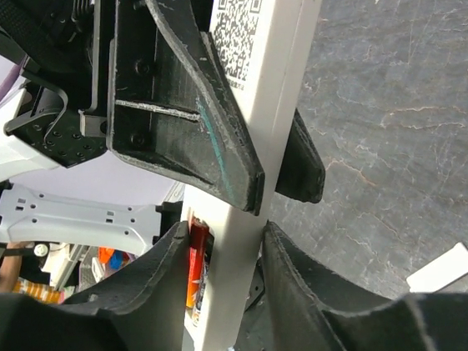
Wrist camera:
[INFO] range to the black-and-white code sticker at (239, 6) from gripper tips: 8.3 cm
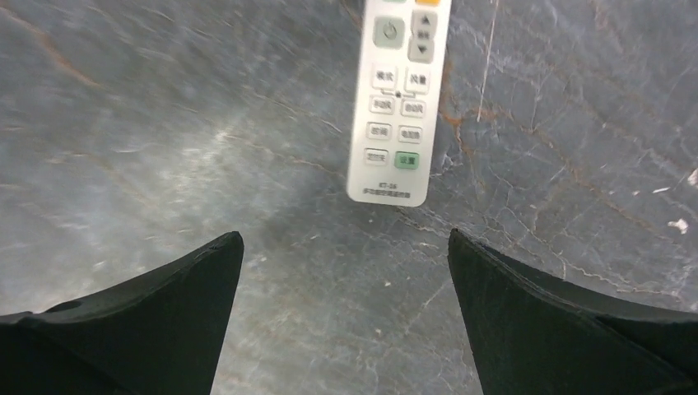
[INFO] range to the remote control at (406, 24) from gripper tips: 9.3 cm
